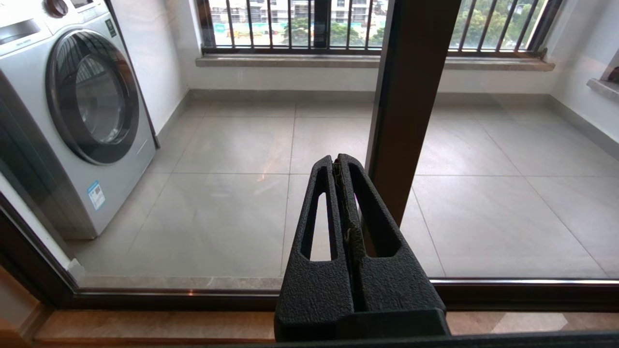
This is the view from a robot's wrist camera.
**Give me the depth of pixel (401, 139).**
Roughly 57.1 cm.

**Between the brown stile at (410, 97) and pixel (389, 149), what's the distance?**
~10.9 cm

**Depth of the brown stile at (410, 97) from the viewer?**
The camera is 51.6 cm from the brown stile at (410, 97).

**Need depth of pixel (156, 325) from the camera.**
Approximately 98.2 cm.

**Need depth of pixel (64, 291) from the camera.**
Roughly 100.2 cm from the viewpoint.

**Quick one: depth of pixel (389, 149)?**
Pixel (389, 149) sits about 58.8 cm away.

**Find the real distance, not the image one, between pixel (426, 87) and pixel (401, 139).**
About 10.4 cm.

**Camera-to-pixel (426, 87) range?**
Its depth is about 50.4 cm.

